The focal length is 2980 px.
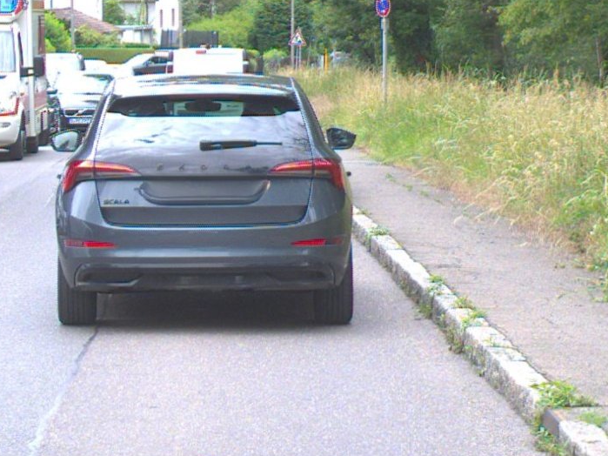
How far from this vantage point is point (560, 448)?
11.8 m

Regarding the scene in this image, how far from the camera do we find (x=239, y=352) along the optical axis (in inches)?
630

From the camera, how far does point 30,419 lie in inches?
507

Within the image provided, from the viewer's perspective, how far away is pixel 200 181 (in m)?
16.1

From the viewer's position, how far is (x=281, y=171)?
15.6 metres

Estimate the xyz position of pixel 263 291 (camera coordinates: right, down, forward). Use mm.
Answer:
(-217, 346, 16216)

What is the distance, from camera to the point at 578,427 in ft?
38.5

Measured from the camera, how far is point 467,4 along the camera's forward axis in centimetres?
7702

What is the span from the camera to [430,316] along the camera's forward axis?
18372mm

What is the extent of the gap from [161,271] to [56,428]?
11.8 feet

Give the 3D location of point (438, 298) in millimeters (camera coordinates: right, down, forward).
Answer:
(870, 447, 19322)

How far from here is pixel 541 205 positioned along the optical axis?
26.8m

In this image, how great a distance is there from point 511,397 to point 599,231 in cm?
835

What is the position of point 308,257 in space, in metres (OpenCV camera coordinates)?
(0.02, 0.16, 16.13)
